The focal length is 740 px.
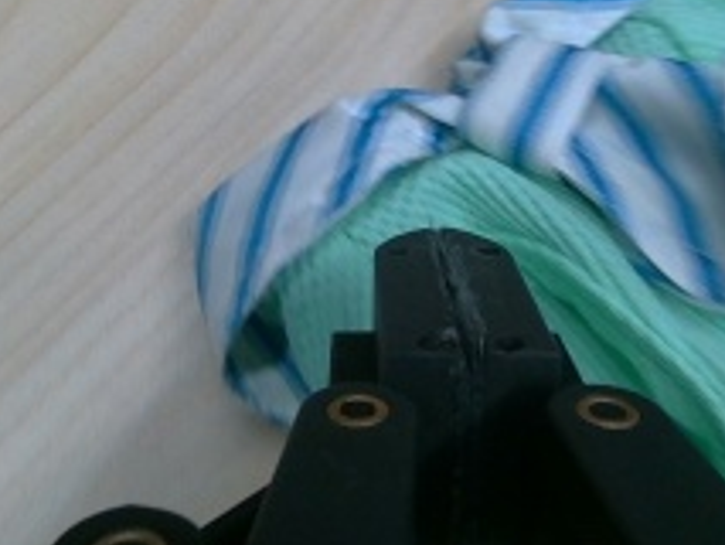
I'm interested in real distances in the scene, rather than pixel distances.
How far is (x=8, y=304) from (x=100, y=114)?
0.141ft

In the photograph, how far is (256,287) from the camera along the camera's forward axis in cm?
11.1

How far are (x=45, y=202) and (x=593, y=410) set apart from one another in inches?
4.52

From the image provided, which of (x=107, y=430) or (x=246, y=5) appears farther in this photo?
(x=246, y=5)

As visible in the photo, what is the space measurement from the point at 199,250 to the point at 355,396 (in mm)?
76

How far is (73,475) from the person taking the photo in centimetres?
13.0

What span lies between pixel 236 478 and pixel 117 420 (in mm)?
24

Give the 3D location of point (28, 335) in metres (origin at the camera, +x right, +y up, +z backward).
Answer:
(-0.061, -0.012, -0.137)

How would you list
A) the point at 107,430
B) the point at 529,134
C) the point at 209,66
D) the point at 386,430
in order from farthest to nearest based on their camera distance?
the point at 209,66 → the point at 107,430 → the point at 529,134 → the point at 386,430

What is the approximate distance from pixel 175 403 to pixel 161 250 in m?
0.030

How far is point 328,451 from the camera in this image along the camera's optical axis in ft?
0.218

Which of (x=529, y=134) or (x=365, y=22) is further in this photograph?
(x=365, y=22)

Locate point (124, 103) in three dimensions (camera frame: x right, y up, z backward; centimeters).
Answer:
(-5.0, 3.5, -15.4)

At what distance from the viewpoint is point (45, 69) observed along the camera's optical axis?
155 millimetres

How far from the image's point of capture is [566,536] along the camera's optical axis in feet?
0.225

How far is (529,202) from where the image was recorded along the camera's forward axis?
0.109 m

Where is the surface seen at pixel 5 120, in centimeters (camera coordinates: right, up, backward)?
(-7.3, 3.1, -15.1)

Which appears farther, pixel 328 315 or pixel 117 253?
pixel 117 253

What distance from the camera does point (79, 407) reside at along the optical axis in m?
0.133

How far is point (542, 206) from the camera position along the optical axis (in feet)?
0.356

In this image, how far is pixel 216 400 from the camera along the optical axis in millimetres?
134

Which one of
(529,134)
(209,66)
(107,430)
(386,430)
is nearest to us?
(386,430)
